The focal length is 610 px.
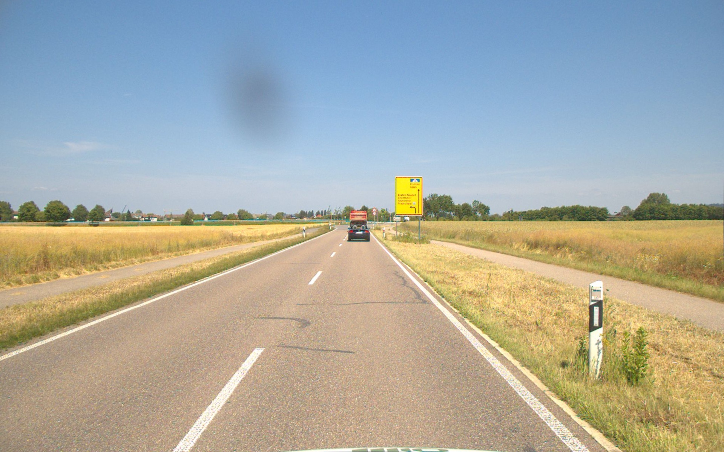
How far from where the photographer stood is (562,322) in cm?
962

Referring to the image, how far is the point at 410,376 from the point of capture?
6134mm

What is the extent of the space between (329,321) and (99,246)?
20.7 metres

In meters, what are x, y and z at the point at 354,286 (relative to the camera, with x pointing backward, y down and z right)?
(-14.68, 1.47, -0.32)

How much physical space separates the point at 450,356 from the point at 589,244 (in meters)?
23.7

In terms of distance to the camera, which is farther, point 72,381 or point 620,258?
point 620,258

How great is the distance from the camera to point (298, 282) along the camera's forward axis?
15629 mm

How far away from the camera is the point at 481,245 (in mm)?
43518

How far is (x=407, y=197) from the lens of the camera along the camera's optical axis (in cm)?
4935

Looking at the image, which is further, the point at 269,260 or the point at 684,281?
the point at 269,260

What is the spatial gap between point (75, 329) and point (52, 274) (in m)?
13.2

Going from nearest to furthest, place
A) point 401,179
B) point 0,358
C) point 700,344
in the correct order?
point 0,358, point 700,344, point 401,179

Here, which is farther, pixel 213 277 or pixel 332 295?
pixel 213 277

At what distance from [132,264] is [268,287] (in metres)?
14.8

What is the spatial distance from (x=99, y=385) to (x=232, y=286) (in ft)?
30.0

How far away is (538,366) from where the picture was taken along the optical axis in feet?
21.5

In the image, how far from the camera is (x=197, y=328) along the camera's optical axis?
8946mm

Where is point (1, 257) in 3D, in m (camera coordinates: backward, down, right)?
(-20.26, 1.13, -12.19)

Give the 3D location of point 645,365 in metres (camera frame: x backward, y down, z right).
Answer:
(-6.77, 1.51, 3.08)

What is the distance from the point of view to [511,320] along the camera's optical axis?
9316mm

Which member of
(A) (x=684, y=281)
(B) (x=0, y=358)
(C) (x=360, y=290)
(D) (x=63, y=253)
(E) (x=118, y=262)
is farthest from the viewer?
(E) (x=118, y=262)

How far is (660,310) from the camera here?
11.2 metres

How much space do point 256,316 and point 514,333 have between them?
4.23 meters
